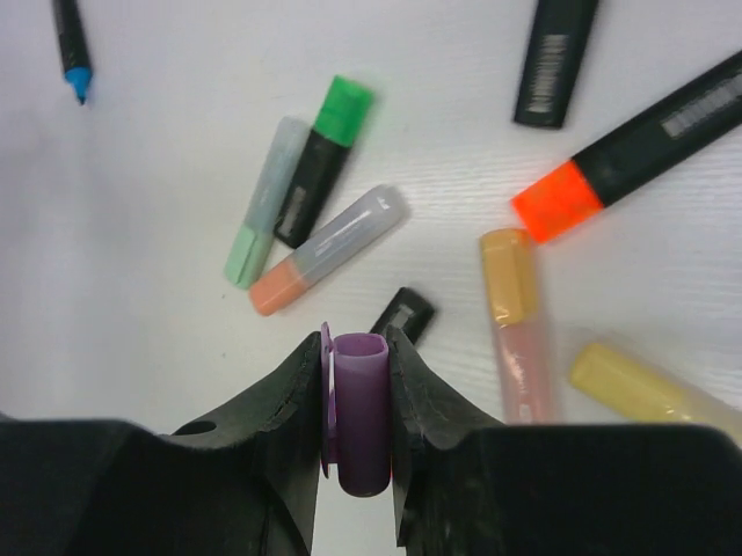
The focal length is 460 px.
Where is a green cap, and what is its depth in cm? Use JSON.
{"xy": [339, 122], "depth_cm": 25.6}
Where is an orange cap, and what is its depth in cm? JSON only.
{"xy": [560, 199], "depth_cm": 20.2}
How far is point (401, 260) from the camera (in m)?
0.260
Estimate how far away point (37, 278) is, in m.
0.473
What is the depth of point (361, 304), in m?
0.276
